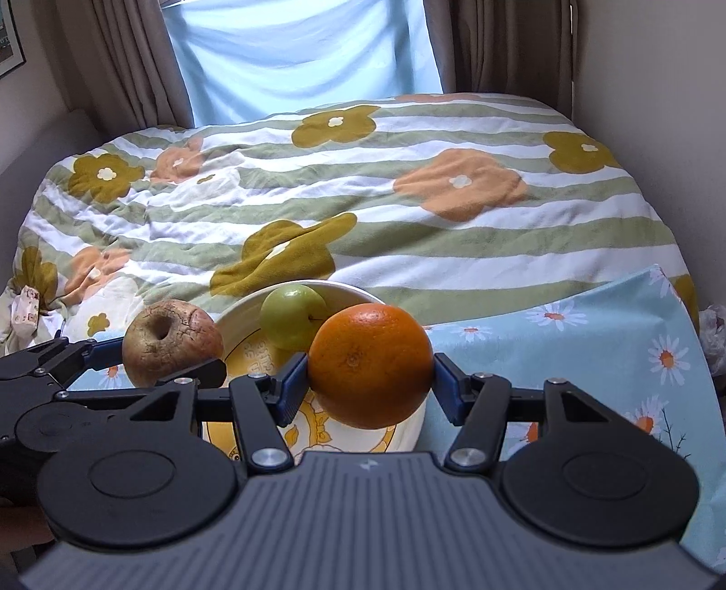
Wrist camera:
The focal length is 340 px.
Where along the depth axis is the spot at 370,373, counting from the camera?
It's 11.7 cm away.
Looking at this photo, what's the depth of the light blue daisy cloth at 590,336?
I'd say 25.2 cm.
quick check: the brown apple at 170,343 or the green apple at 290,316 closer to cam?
I'd say the brown apple.
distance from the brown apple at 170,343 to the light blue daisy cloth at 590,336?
About 32.6 cm, straight-line.
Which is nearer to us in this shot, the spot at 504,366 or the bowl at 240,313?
The spot at 504,366, by the look of it.
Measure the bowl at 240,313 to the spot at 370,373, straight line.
That's roughly 21.1 cm.
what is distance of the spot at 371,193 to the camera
Its depth is about 73.3 cm.
